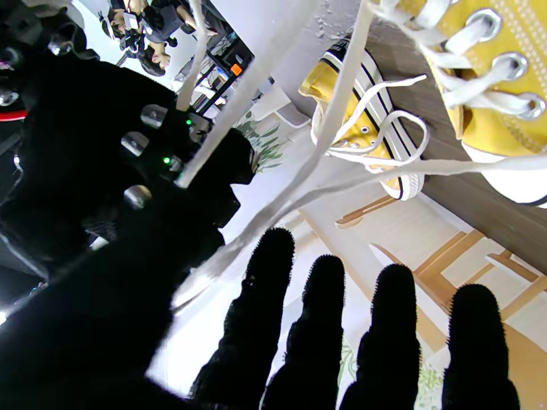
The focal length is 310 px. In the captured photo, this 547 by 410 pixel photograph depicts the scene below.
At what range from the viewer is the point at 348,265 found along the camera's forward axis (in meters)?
0.444

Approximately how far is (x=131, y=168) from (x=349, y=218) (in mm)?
404

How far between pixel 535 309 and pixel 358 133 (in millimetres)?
251

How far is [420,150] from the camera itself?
0.332 meters

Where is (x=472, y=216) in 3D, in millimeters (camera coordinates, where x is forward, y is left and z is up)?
(360, -244, -14)

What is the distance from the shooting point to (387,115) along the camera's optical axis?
0.319 meters

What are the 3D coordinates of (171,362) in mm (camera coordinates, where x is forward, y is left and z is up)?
(532, 173, -269)

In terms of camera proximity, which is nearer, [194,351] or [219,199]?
[219,199]

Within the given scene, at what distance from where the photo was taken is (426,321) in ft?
1.108

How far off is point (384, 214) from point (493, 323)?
0.392 m

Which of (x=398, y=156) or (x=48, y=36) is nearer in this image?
(x=48, y=36)

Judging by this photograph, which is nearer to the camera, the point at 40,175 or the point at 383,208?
the point at 40,175

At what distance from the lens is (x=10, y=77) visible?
0.470 ft

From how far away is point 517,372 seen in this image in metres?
0.262

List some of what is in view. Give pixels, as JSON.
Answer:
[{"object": "lifted lace", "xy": [336, 114]}]

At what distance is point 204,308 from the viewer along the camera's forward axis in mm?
564

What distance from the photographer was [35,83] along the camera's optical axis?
146 mm
